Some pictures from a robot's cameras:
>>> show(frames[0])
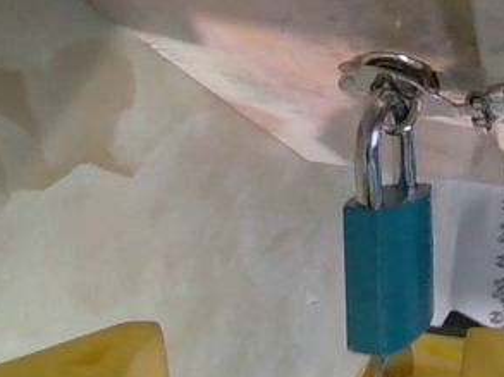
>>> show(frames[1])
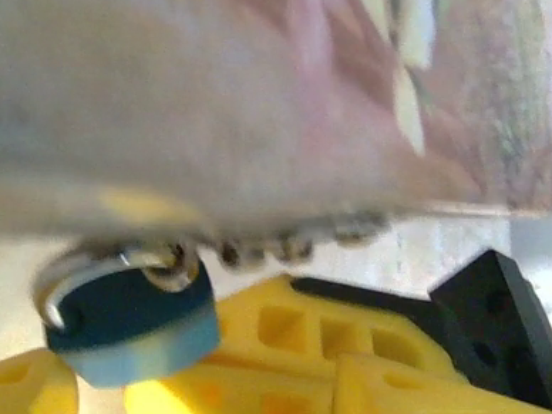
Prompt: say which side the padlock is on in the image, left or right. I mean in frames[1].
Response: left

